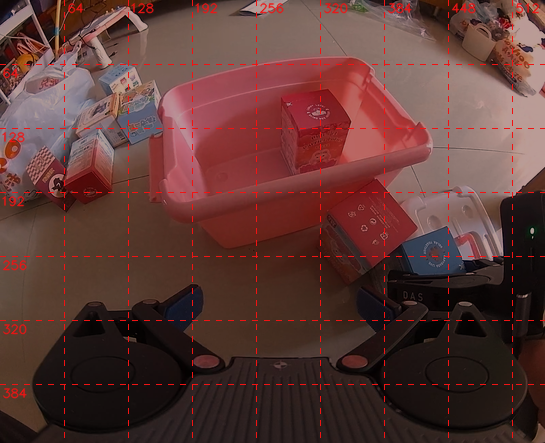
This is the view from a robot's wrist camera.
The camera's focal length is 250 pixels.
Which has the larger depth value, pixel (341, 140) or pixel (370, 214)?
Pixel (341, 140)
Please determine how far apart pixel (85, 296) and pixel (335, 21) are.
1049 mm
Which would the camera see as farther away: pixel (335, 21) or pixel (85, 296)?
Pixel (335, 21)
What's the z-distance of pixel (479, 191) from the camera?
378 mm
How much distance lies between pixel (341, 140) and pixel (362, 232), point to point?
146 mm
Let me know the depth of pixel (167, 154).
218 mm
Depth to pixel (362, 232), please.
229 mm
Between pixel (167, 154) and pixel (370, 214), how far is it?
205 mm
